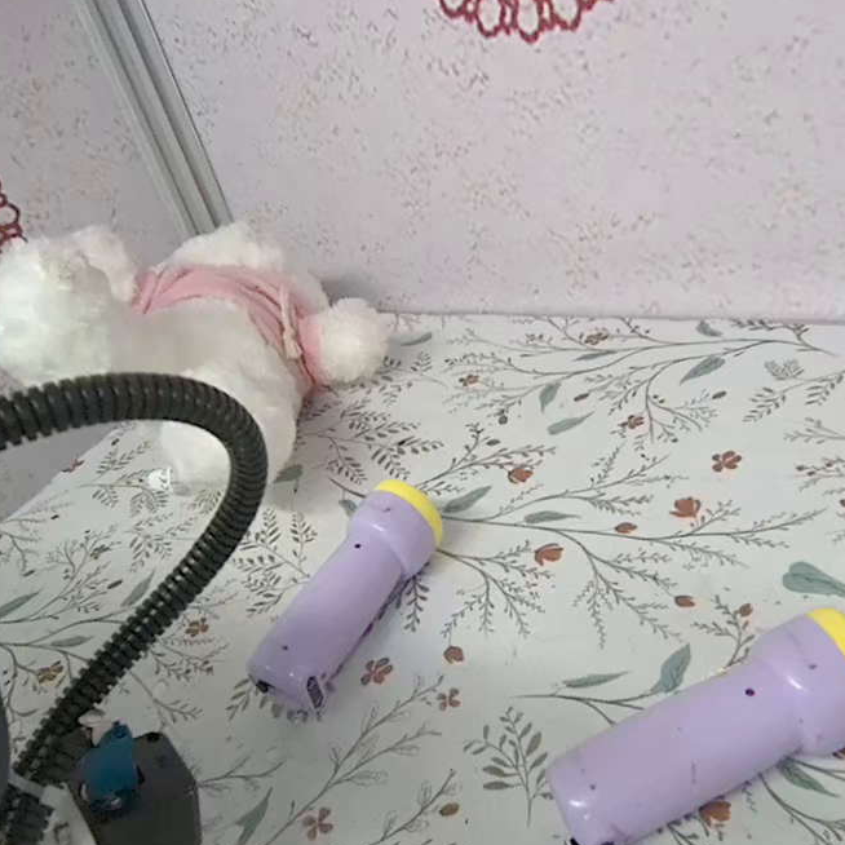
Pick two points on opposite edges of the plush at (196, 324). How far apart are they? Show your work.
Actual span ≈ 23.8 cm
Edge pixels: (0, 256), (355, 380)
Span in the image = √((355 - 0)² + (380 - 256)²) = 376 px
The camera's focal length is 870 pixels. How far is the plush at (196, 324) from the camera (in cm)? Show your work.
Depth = focal length × actual span / span in the image = 870 × 23.8 / 376 = 55.1 cm
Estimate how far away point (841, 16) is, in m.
0.479
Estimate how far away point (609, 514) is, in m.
0.464
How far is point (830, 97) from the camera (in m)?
0.508
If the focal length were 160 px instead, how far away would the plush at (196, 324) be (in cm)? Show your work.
Depth = focal length × actual span / span in the image = 160 × 23.8 / 376 = 10.1 cm
